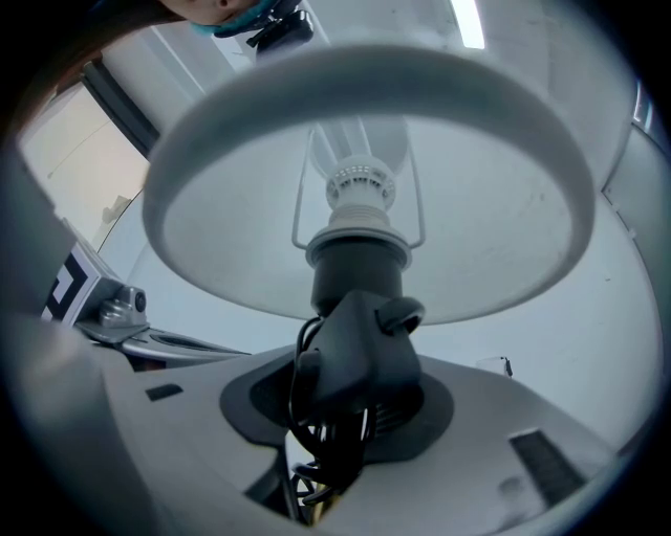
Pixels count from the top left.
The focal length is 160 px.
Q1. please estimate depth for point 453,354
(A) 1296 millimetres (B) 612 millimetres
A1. (B) 612 millimetres

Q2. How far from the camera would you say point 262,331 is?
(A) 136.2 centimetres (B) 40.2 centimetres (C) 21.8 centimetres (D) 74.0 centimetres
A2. (D) 74.0 centimetres

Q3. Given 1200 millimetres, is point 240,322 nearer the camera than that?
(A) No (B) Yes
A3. (B) Yes

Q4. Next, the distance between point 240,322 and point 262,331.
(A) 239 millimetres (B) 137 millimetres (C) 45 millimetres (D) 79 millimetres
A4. (B) 137 millimetres

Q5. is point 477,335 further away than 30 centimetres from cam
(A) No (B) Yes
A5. (B) Yes

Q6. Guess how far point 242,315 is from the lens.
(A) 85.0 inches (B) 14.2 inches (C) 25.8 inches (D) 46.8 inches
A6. (C) 25.8 inches

